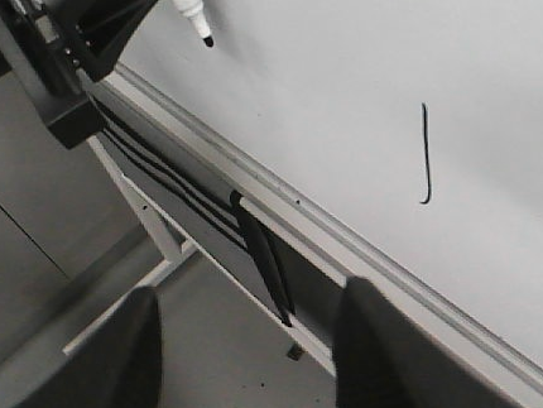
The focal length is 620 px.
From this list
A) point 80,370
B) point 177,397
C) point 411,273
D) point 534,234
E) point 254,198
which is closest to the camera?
point 80,370

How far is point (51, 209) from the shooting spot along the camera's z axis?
4.033 ft

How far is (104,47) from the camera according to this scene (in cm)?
25.1

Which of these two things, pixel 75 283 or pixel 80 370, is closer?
pixel 80 370

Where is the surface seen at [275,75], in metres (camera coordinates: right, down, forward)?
(0.002, -0.070, 0.331)

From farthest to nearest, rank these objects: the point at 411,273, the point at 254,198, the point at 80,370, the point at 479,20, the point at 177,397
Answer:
1. the point at 177,397
2. the point at 254,198
3. the point at 411,273
4. the point at 479,20
5. the point at 80,370

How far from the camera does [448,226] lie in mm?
302

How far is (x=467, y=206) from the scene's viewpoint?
0.276m

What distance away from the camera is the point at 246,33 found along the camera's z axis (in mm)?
322

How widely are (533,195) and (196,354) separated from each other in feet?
3.883

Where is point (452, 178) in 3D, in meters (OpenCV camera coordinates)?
(0.078, -0.011, 0.270)

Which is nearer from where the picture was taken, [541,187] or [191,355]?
[541,187]

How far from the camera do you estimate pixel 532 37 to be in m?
0.186

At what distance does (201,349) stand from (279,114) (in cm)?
106.5

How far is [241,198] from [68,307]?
3.260 ft

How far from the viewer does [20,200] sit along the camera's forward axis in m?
1.169

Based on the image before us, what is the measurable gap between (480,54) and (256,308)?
120.9cm

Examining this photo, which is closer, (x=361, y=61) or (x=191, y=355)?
(x=361, y=61)

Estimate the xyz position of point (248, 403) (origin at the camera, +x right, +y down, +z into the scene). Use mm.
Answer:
(-47, 395, 1267)

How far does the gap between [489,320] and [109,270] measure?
122.1 cm

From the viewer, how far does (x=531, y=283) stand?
282 millimetres

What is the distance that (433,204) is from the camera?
298mm

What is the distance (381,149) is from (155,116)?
1.122 ft
